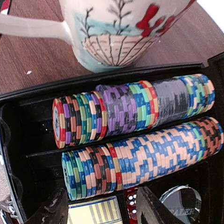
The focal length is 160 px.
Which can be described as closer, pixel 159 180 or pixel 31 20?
pixel 31 20

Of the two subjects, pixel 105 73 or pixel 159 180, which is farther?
pixel 159 180

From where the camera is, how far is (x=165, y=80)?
0.128 metres

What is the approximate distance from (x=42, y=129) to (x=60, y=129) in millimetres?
39

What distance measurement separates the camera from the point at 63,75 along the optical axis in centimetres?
15.1

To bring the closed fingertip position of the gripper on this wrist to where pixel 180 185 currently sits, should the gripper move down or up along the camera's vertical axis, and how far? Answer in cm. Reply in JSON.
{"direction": "down", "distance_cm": 2.5}

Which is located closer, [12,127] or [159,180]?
[12,127]

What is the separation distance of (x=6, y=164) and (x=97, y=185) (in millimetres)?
73

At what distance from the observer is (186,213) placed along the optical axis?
0.459ft

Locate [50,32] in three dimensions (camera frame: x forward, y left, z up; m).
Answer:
(0.096, 0.043, 0.057)

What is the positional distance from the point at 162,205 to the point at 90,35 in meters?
0.102

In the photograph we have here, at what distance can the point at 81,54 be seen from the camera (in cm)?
12.3

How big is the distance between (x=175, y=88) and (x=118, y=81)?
0.155 ft

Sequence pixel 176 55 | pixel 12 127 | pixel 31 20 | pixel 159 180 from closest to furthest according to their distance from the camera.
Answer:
pixel 31 20 → pixel 12 127 → pixel 159 180 → pixel 176 55

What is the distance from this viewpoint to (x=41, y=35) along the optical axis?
9.2 cm

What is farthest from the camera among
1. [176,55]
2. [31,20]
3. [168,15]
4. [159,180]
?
[176,55]

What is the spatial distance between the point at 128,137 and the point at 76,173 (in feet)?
0.175

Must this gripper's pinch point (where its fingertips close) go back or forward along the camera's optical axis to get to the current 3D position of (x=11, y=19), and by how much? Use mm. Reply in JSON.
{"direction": "back", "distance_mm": 18}

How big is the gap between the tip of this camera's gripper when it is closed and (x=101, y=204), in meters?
0.033

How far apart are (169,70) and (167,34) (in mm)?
76

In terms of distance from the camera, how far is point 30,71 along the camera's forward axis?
0.145 m

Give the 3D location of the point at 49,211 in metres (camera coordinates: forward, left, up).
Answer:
(0.063, 0.030, -0.050)

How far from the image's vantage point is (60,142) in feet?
0.357

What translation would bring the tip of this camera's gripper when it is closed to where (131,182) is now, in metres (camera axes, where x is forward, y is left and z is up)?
(0.014, -0.020, 0.003)

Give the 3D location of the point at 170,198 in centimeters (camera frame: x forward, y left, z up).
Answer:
(14.0, -6.3, -8.9)

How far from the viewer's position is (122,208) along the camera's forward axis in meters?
0.122

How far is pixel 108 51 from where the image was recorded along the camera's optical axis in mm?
100
